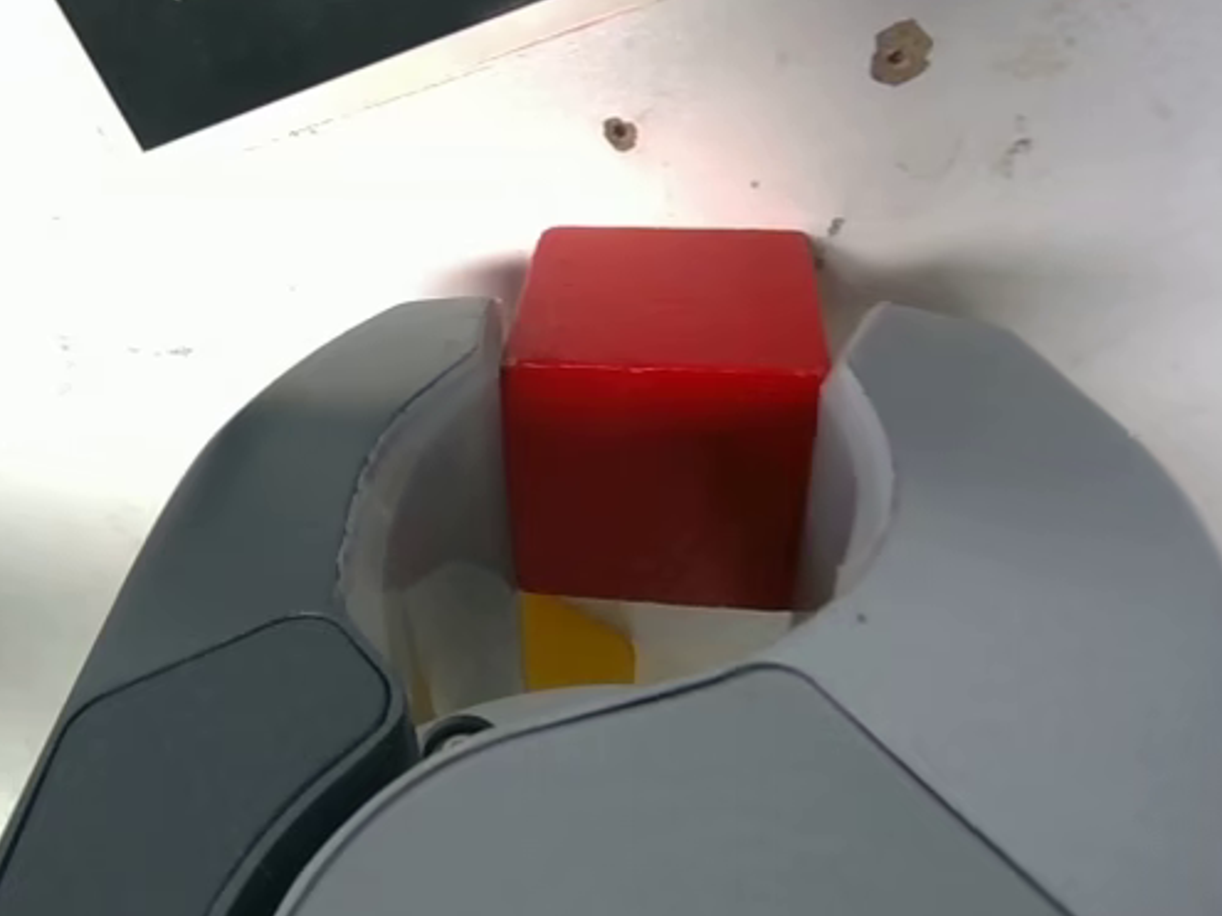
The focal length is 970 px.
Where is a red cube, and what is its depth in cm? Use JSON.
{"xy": [667, 361], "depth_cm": 11.5}
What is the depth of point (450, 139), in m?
0.14
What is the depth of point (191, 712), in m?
0.07
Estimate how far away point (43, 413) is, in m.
0.19
